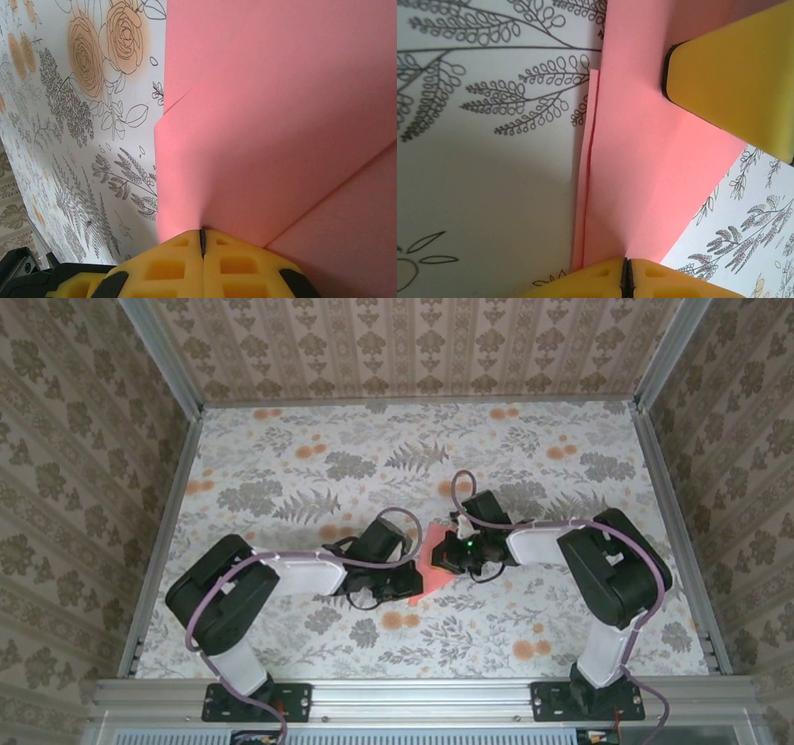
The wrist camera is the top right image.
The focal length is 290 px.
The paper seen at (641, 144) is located 0.042 metres from the end effector's fingertips.
